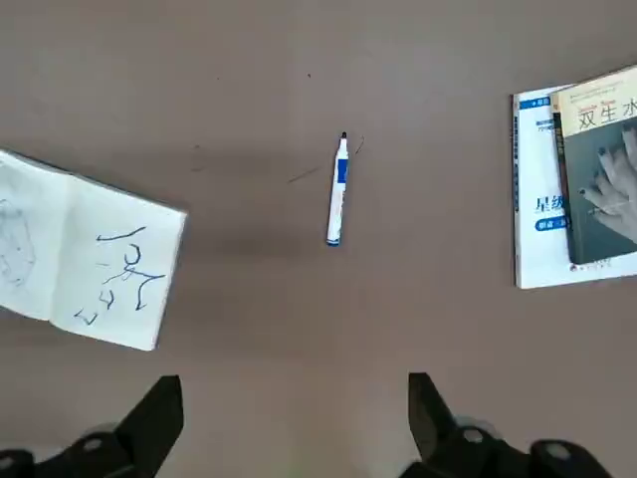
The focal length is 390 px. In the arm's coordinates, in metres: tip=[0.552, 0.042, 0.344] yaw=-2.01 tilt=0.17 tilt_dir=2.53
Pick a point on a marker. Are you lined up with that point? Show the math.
Marker: pixel (336, 194)
Spot straight below the gripper: (321, 207)
Gap right in the image ≈ 0.019 m
Gap up in the image ≈ 0.019 m
Image right, in the arm's axes = (cos(yaw), sin(yaw)) = (cos(-2.01), sin(-2.01)) = (-0.425, -0.905)
Image up, in the arm's axes = (-sin(yaw), cos(yaw)) = (0.905, -0.425)
Move = gap right × image right + gap up × image up = 0.019 × (-0.425, -0.905) + 0.019 × (0.905, -0.425) = (0.009, -0.025) m
Goal = tip + move = (0.552, 0.042) + (0.009, -0.025) = (0.561, 0.017) m
Length of the move = √(0.009² + (-0.025)²) = 0.027 m
Lined up (within 0.02 m)? 0.027 ≥ 0.02, so no
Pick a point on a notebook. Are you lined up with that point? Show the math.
Notebook: pixel (90, 264)
Spot straight below the gripper: (321, 207)
Gap right in the image ≈ -0.302 m
Gap up in the image ≈ -0.070 m
Image right, in the arm's axes = (cos(yaw), sin(yaw)) = (cos(-2.01), sin(-2.01)) = (-0.425, -0.905)
Image up, in the arm's axes = (-sin(yaw), cos(yaw)) = (0.905, -0.425)
Move = gap right × image right + gap up × image up = -0.302 × (-0.425, -0.905) + (-0.070) × (0.905, -0.425) = (0.065, 0.303) m
Goal = tip + move = (0.552, 0.042) + (0.065, 0.303) = (0.617, 0.345) m
Length of the move = √(0.065² + 0.303²) = 0.310 m
Lined up (within 0.02 m)? 0.310 ≥ 0.02, so no
